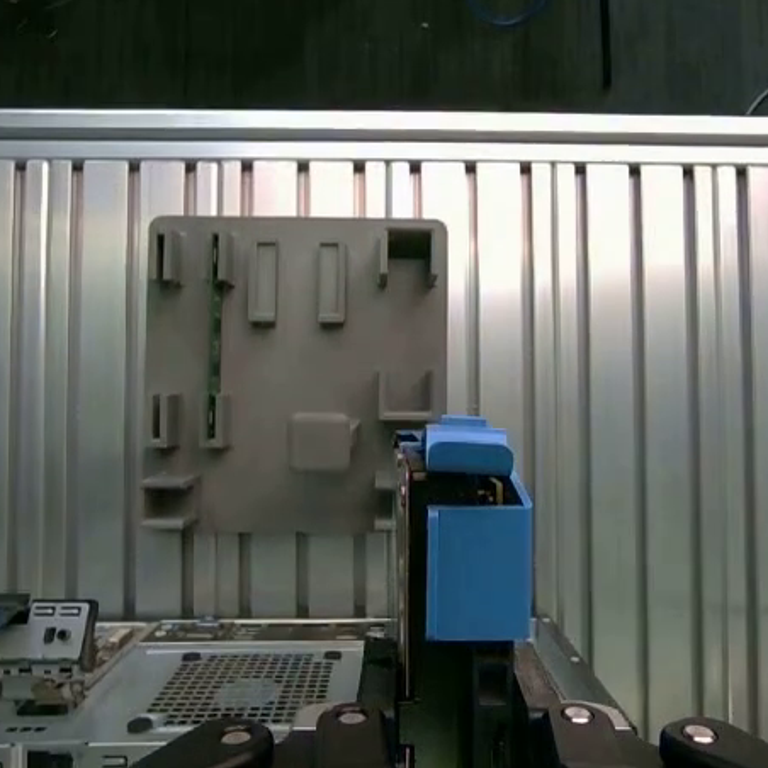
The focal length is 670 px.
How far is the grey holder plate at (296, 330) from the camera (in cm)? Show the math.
Real span ≈ 21.3 cm
Edges: (292, 530), (297, 219)
Span in the image = sqrt((297 - 292)^2 + (530 - 219)^2) = 311 px
Depth = focal length * real span / span in the image = 670 * 21.3 / 311 = 45.9 cm
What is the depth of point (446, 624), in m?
0.120
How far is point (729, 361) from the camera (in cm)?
48.0
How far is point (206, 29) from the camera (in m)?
1.300
